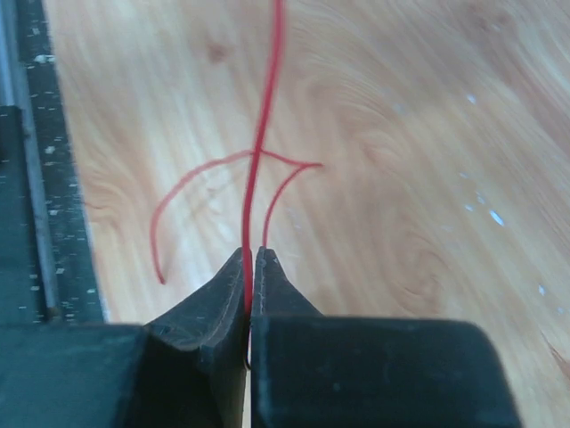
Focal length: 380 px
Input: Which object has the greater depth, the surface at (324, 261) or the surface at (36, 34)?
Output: the surface at (36, 34)
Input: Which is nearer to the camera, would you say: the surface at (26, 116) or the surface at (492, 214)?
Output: the surface at (492, 214)
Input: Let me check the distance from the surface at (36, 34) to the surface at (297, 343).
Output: 39.5 cm
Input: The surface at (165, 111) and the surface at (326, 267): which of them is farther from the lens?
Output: the surface at (165, 111)
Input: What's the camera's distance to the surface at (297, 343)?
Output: 3.3 cm
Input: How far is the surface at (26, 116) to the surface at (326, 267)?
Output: 25.7 cm
